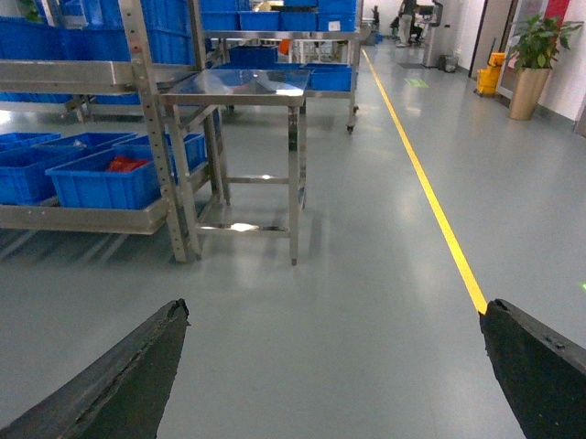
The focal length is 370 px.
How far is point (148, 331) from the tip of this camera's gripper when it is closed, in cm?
4.6

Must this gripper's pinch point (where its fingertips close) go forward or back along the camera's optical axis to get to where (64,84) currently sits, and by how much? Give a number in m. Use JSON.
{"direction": "forward", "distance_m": 1.104}

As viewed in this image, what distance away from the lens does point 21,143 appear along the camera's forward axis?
6.714ft

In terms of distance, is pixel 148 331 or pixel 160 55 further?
pixel 160 55

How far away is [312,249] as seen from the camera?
73.67 inches

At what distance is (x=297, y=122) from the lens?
138.5 centimetres

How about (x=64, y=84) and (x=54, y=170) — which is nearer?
(x=64, y=84)

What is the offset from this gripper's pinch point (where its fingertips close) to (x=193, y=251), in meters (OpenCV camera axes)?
(-0.514, 0.091, 1.674)

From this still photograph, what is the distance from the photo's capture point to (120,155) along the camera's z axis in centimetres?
185.1

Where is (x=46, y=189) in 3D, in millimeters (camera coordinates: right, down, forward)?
(-1102, -165, 1605)

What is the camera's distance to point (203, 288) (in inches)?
63.52

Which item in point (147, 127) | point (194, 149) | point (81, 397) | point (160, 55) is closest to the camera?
point (81, 397)

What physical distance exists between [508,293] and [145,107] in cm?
165.0

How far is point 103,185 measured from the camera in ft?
4.702

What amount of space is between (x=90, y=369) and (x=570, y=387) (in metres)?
0.094

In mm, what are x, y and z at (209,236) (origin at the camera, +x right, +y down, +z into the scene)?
(-480, 48, 1978)

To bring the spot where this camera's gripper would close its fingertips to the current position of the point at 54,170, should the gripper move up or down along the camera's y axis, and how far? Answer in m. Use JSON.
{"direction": "up", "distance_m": 0.245}

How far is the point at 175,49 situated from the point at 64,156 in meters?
0.724

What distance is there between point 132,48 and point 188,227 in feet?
2.484

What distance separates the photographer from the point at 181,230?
1669 mm

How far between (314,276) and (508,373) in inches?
63.09

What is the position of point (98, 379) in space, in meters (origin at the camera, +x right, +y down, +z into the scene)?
(-0.038, 0.029, 0.069)

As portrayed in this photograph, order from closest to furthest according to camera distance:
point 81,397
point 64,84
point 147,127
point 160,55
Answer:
point 81,397, point 64,84, point 147,127, point 160,55

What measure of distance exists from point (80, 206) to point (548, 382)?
169.7 cm

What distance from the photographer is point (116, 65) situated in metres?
1.198

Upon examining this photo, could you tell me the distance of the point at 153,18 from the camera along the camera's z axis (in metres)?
1.547

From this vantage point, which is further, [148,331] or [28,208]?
[28,208]
